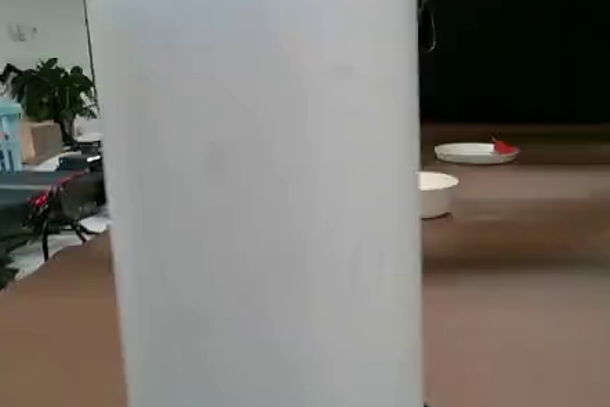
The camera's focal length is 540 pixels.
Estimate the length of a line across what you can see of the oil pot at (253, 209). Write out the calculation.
True size: about 5.3 cm
Edge pixels: (110, 209), (417, 201)
Size in the image = sqrt((417 - 110)^2 + (209 - 201)^2) = 307 px
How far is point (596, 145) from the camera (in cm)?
131.1
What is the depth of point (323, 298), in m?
0.084
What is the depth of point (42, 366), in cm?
41.0
